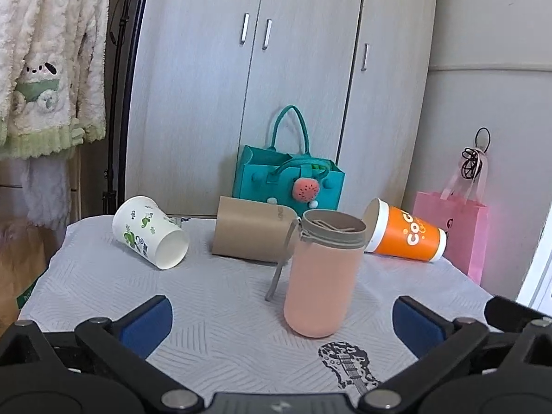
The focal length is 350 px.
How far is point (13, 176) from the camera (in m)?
0.923
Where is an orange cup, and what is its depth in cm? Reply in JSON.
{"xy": [394, 232], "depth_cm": 50.4}
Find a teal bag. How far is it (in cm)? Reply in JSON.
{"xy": [303, 181], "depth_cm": 90.3}
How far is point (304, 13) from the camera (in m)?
0.948
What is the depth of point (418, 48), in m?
1.118
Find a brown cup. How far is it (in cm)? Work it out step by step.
Location: (250, 230)
Edge pixels: (216, 224), (286, 235)
Span in pixels = √((286 − 216)² + (235 − 224)²) = 71 px
Physical span ≈ 8.6 cm
Distance = focal length × physical span ÷ span in pixels = 350 × 8.6 ÷ 71 = 42.4 cm
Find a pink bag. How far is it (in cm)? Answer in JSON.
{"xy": [463, 217], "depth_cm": 93.5}
